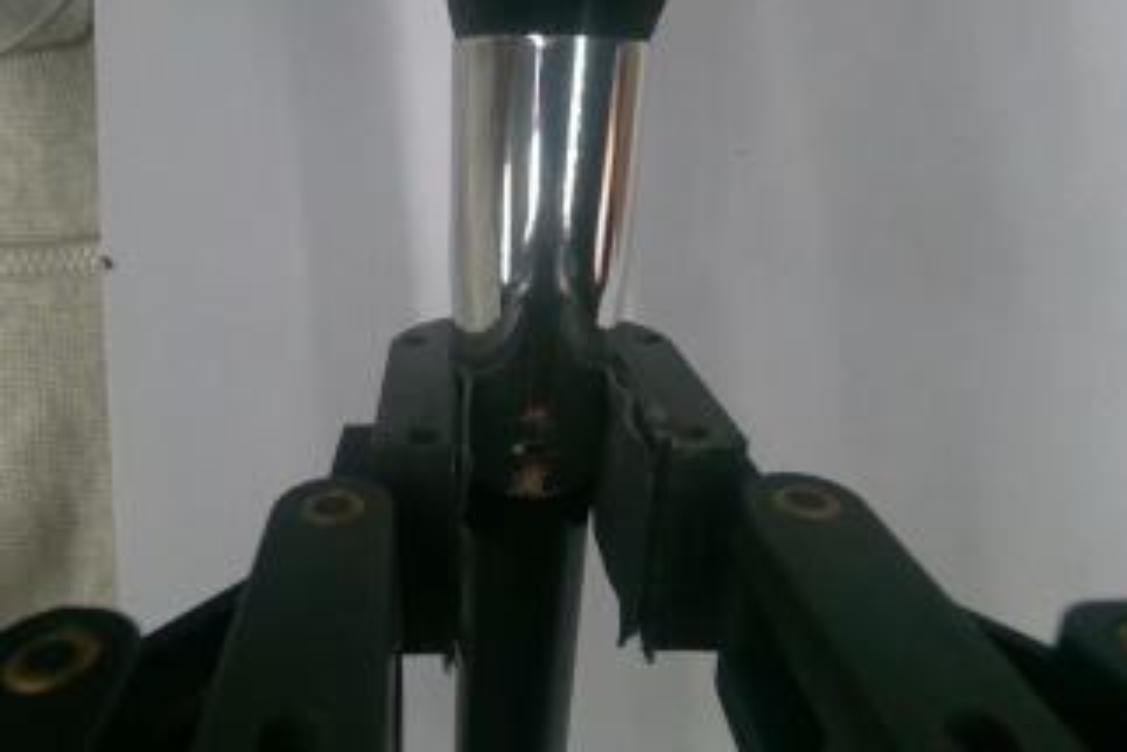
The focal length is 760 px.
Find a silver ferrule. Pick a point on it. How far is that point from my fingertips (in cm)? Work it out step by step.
Where the fingertips would meet: pixel (521, 376), depth ≈ 11.2 cm
Silver ferrule: pixel (540, 85), depth ≈ 7.3 cm
Forward = object depth - fingertip depth = 7.3 - 11.2 = -3.9 cm
Right of the fingertips ≈ -0.1 cm
Down from the fingertips ≈ -3.0 cm
Total distance = √(forward² + right² + down²) = √((-3.9)² + (-0.1)² + (-3.0)²) = 4.9 cm
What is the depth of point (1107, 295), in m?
0.151
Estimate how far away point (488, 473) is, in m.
0.087
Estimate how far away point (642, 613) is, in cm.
7.7
